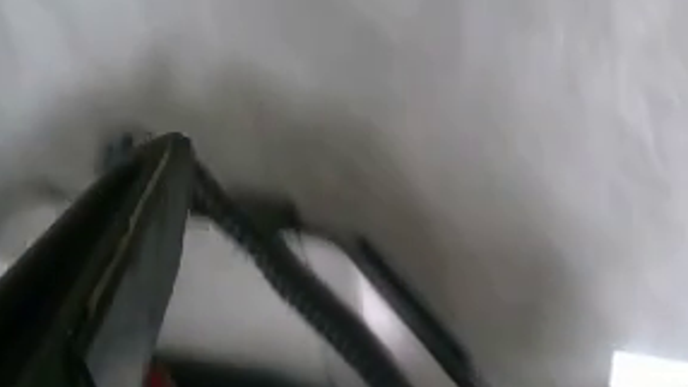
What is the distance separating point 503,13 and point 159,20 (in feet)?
1.077

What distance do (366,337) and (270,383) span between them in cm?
7.5

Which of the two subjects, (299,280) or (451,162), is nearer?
(299,280)

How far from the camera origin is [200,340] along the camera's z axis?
0.542 meters

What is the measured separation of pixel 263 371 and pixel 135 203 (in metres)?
0.429

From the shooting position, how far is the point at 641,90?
675 mm

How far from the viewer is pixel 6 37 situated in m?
0.814

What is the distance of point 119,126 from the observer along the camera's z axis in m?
0.792

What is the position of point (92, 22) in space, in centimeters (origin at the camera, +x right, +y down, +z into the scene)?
(-24.0, -16.6, 79.1)

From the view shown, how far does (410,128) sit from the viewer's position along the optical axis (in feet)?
2.379

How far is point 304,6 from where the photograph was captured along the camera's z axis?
0.741m

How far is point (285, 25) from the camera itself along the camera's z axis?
2.447 ft

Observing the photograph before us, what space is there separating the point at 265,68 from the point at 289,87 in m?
0.030

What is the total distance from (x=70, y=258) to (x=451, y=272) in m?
0.631

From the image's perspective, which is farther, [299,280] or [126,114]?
[126,114]

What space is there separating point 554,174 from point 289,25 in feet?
0.928

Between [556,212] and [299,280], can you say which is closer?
[299,280]

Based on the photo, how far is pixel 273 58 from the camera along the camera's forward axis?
0.751 metres

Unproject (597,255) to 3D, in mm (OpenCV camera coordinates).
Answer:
(232, 57, 697)

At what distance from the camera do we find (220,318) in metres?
0.536

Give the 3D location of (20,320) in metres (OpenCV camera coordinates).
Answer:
(-0.042, 0.017, 0.108)
